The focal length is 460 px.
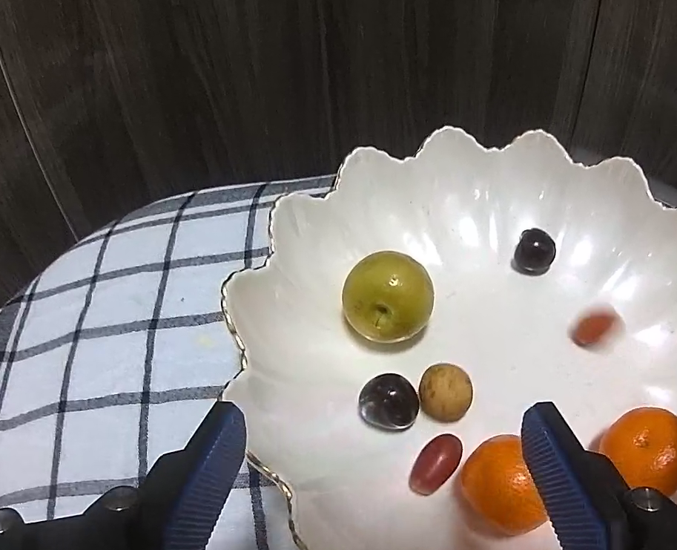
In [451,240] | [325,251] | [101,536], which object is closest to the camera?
[101,536]

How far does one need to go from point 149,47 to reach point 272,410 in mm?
431

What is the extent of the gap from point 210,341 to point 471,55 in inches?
17.80

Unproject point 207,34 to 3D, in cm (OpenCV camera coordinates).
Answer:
(-16.1, -28.6, 47.6)

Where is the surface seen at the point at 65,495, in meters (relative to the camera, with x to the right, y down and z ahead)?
(-0.153, 0.117, 0.196)

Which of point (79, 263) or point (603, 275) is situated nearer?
point (603, 275)

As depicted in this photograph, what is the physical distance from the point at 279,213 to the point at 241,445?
14.8cm

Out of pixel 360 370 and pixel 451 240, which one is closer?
pixel 360 370

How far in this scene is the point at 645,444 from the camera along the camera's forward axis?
15.2cm

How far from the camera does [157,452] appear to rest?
0.708 feet

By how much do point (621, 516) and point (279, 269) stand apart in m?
0.193

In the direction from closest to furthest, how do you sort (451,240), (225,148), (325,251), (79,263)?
(325,251)
(451,240)
(79,263)
(225,148)

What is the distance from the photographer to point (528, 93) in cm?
47.8

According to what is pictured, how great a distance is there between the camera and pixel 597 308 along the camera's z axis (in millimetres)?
249

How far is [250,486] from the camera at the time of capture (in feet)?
0.667

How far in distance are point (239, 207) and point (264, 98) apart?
31.2 cm

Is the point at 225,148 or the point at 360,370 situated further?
the point at 225,148

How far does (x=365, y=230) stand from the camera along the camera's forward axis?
27.0cm

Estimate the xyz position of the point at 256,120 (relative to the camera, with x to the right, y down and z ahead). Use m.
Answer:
(-0.117, -0.214, 0.605)

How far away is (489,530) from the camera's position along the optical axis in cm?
16.7

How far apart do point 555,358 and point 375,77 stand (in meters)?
0.513

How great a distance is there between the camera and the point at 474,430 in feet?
0.681

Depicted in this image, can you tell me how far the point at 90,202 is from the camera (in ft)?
1.501
